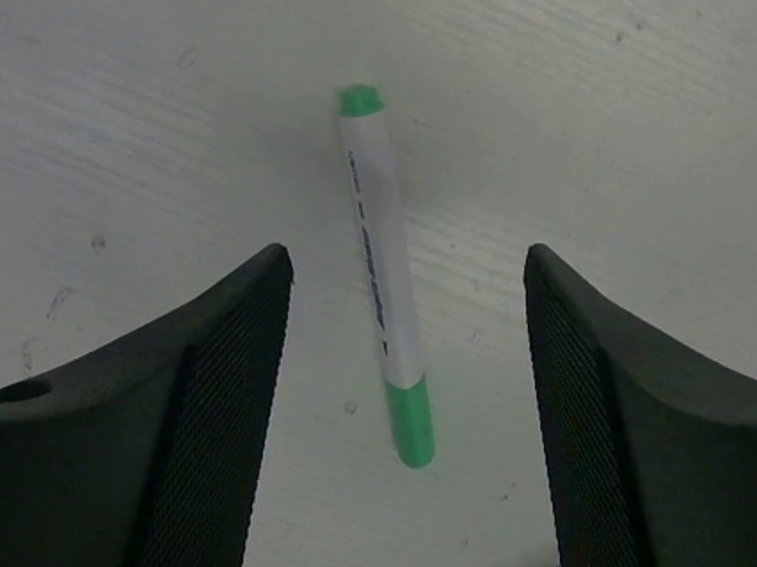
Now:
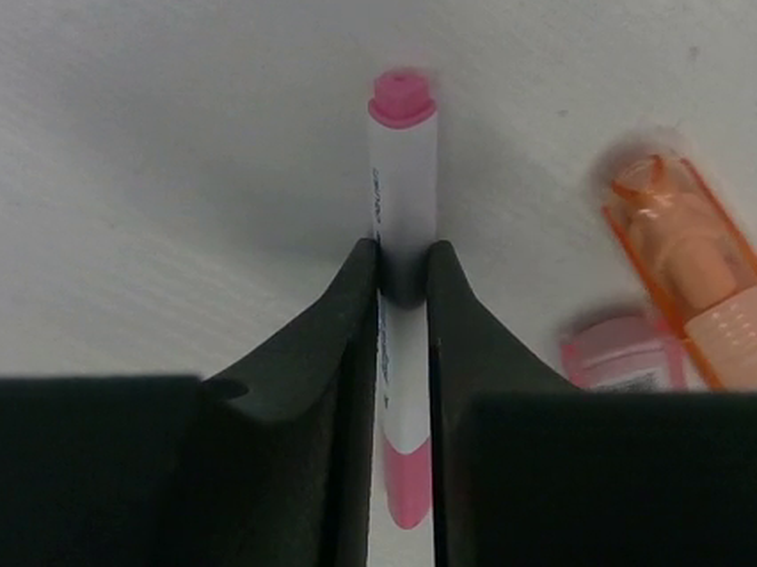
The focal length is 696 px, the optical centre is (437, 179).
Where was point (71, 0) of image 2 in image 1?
[553, 87]
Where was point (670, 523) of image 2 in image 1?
on the gripper
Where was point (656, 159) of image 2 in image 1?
out of view
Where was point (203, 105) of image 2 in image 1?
[628, 137]
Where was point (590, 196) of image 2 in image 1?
out of view
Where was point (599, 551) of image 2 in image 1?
on the gripper
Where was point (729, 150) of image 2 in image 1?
out of view
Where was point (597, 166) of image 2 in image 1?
out of view
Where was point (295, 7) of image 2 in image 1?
[679, 64]
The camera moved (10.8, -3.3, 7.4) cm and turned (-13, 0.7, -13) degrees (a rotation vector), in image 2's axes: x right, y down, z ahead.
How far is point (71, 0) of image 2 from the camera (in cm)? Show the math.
Same point in image 1: (553, 87)
Lens distortion: small
Without the rotation = (553, 87) rotated by (13, -0.7, 13) degrees = (587, -50)
Disparity in x = 587 - 71 = 516 px
Pixels from centre = 587 - 437 = 150 px
Depth = (focal length * move right - pixels from centre * move ahead) / disparity = (696 * 10.8 - 150 * 7.4) / 516 = (7516.8 - 1110) / 516 = 6406.8 / 516 = 12.4 cm
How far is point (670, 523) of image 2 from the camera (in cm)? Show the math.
Same point in image 1: it moves with the camera, so can't triangulate
Estimated depth ≈ 3.1 cm
